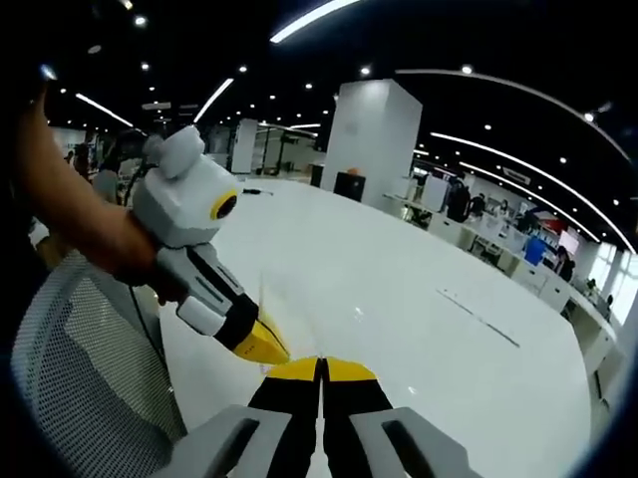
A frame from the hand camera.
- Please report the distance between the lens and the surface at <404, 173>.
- ~3.191 m.
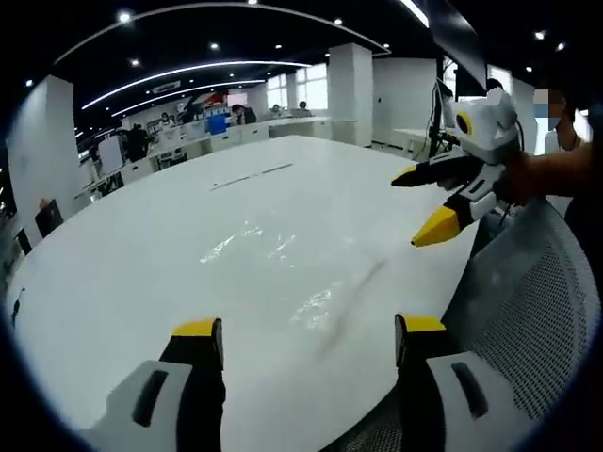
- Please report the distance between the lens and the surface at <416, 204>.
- ~0.423 m.
